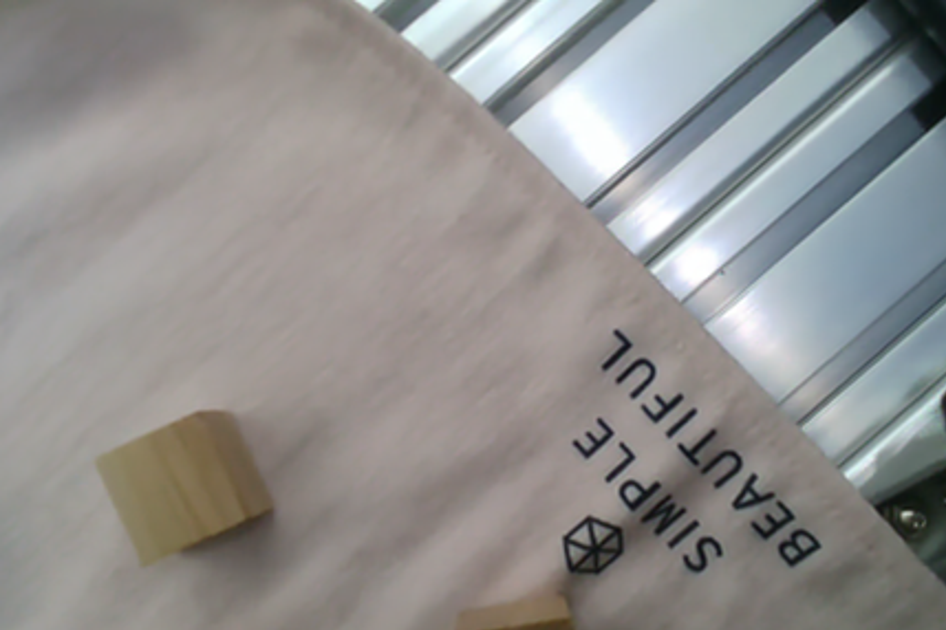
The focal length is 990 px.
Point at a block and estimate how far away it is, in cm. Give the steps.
Position in the image: (184, 483)
Endpoints: (119, 513), (250, 453)
Apparent span = sqrt((250 - 119)^2 + (513 - 453)^2) = 144 px
Physical span ≈ 3.6 cm
Depth = focal length * physical span / apparent span = 990 * 3.6 / 144 = 24.8 cm
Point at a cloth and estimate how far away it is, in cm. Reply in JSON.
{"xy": [184, 210], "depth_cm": 27.8}
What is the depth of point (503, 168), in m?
0.275
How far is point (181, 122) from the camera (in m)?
0.279
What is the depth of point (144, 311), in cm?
27.7
